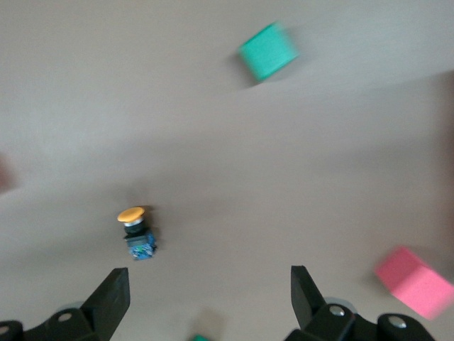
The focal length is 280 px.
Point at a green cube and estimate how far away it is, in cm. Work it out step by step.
Location: (268, 51)
Opposite edges: (256, 35), (280, 69)
Size in the image = √((280 - 256)² + (69 - 35)²) = 42 px
True size ≈ 4.8 cm
Depth = focal length · true size / size in the image = 280 · 4.8 / 42 = 32.0 cm
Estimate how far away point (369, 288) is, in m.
0.451
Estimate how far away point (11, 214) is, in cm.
46.3
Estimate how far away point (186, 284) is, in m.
0.474
